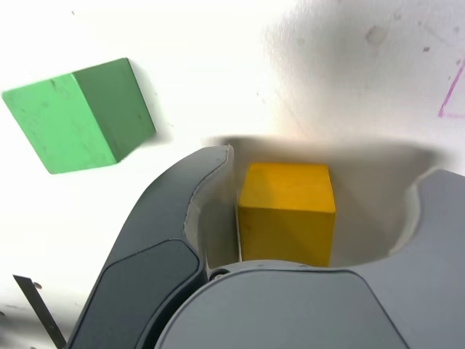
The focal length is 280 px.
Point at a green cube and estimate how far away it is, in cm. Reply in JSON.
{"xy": [76, 117], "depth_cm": 11.3}
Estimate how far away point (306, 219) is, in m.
0.115
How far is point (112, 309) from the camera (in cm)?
6.0
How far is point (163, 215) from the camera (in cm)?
8.3
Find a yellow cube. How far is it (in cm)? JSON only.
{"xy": [287, 214], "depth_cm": 11.6}
